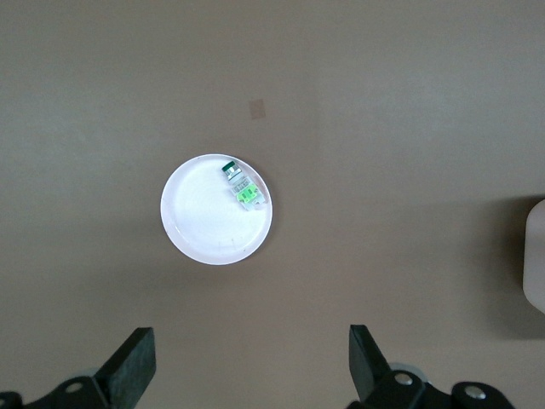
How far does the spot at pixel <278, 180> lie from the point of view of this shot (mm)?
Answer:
The spot at pixel <278, 180> sits about 552 millimetres away.
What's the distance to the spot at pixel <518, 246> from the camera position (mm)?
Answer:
About 560 millimetres.
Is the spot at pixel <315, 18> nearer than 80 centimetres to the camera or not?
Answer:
Yes.
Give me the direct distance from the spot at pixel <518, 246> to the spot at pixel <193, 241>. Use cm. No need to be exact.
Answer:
It comes to 56 centimetres.
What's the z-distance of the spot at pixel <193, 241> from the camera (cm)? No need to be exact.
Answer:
57 centimetres, roughly.
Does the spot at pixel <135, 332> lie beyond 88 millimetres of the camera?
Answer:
Yes.
